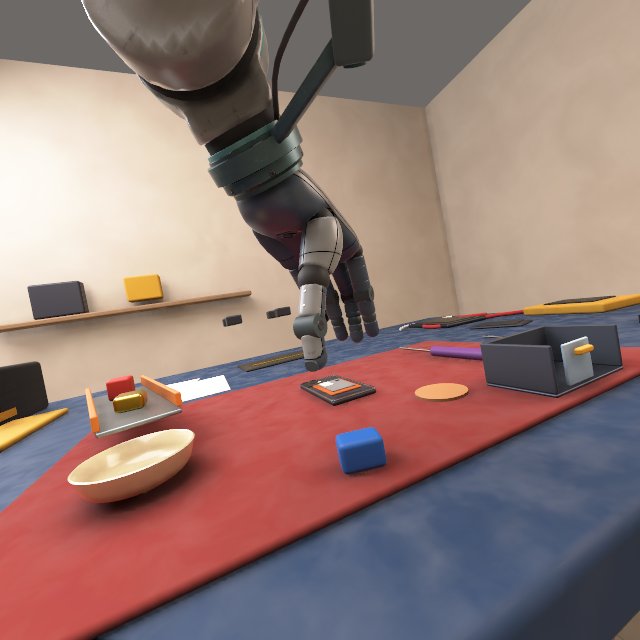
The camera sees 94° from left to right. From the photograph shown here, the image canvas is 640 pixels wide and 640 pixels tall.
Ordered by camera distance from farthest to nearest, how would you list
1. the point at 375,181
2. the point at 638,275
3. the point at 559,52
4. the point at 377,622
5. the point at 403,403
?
the point at 375,181 → the point at 559,52 → the point at 638,275 → the point at 403,403 → the point at 377,622

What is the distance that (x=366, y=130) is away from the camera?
244.6cm

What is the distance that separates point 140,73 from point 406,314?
2502 mm

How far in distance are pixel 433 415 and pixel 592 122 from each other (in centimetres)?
226.4

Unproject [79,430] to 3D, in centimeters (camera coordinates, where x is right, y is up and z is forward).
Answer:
(-49.4, -22.7, 61.3)

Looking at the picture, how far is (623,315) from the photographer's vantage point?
0.778 metres

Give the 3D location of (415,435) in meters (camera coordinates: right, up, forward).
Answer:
(0.098, -0.119, 0.307)

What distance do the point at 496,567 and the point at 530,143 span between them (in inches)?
101.14

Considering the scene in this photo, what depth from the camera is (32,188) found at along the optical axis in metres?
1.625

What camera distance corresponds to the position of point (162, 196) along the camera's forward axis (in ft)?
6.108

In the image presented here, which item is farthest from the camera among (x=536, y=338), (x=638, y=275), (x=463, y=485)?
(x=638, y=275)

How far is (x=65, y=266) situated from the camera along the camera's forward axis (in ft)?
5.461

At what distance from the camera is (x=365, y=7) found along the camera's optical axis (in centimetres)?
12.2

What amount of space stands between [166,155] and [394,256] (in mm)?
1777

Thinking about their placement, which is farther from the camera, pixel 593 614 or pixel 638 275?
pixel 638 275

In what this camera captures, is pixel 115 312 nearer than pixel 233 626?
No

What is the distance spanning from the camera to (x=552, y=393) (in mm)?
337

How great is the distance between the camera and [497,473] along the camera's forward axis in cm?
23.6

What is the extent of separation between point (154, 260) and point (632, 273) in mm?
2724

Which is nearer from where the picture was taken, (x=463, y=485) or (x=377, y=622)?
(x=377, y=622)

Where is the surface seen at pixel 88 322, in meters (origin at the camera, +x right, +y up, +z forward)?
(-1.312, -0.014, 1.693)

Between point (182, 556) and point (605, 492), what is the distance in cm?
28.2

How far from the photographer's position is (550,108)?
1.831 meters
